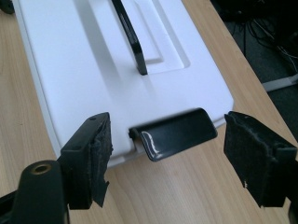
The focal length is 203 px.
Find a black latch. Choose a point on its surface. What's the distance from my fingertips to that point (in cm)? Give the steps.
Where the fingertips would meet: pixel (167, 127), depth ≈ 11.2 cm
Black latch: pixel (173, 135), depth ≈ 15.8 cm
Ahead = object depth − fingertip depth = 15.8 − 11.2 = 4.6 cm
Right of the fingertips ≈ 0.9 cm
Down from the fingertips ≈ 1.0 cm
Total distance = √(ahead² + right² + down²) = √(4.6² + 0.9² + 1.0²) = 4.8 cm
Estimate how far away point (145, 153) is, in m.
0.173
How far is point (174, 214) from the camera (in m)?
0.289
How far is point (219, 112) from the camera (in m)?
0.196
